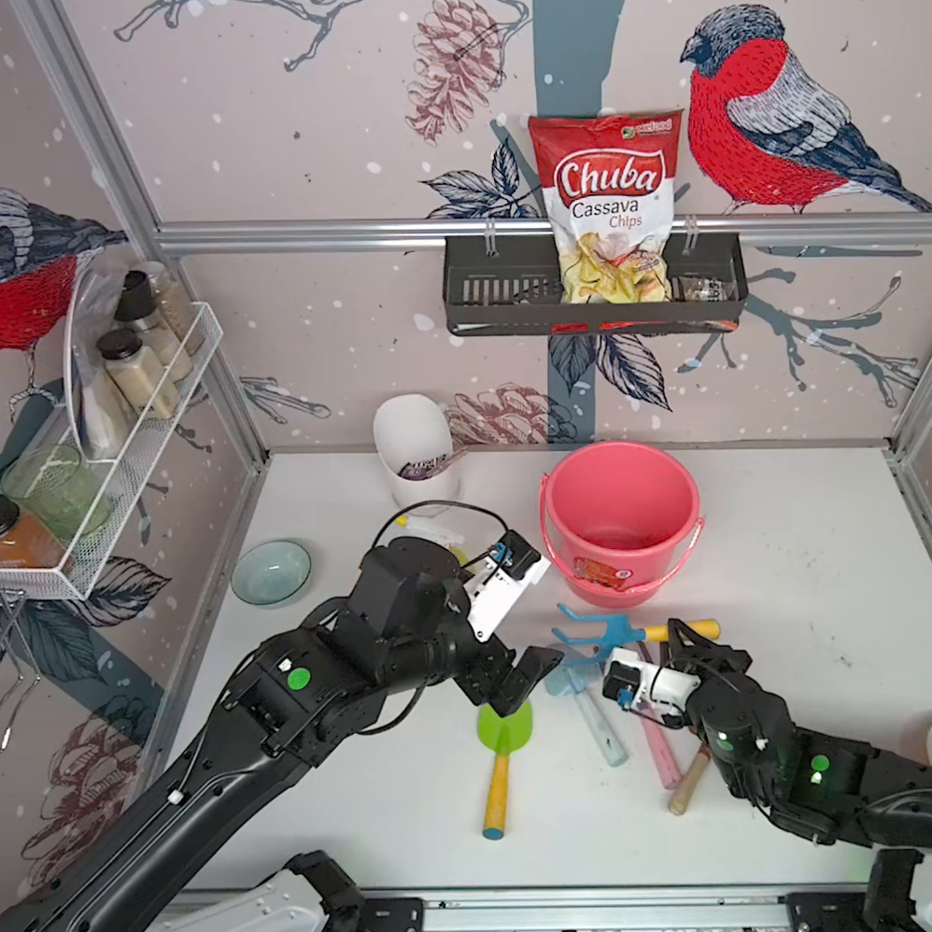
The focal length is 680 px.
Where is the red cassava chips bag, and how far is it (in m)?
(611, 206), 0.835 m
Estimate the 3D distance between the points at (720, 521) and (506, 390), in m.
0.435
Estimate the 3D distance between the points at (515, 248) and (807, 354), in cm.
55.1
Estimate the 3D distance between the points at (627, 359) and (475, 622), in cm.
70.8
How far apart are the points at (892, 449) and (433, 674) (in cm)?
105.2
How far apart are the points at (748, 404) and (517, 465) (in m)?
0.437
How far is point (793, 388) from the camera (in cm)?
122.0
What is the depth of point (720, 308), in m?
0.906
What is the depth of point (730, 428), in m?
1.266
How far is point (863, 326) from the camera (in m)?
1.129
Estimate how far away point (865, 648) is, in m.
0.979
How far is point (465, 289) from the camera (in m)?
0.953
